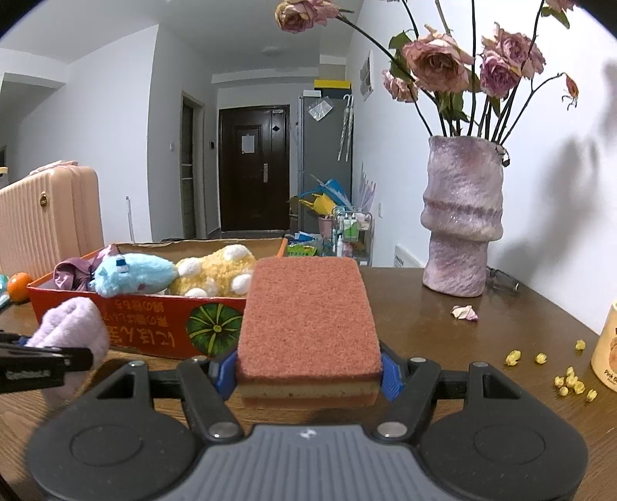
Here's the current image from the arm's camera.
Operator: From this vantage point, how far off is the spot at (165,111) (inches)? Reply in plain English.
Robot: Looking through the camera, the spot at (165,111) is about 96.0 inches away.
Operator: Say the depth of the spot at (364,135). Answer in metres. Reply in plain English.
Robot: The spot at (364,135) appears at a camera distance of 2.085 metres.
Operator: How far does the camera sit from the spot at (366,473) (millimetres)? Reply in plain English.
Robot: The spot at (366,473) appears at a camera distance of 43 millimetres.
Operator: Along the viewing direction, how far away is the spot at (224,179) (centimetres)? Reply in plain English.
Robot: The distance between the lens and the spot at (224,179) is 446.9 centimetres.
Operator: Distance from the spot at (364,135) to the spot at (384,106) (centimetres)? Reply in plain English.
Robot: Going straight from the spot at (384,106) to the spot at (364,135) covers 62.4 centimetres.
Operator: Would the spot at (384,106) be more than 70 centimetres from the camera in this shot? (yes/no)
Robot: Yes.
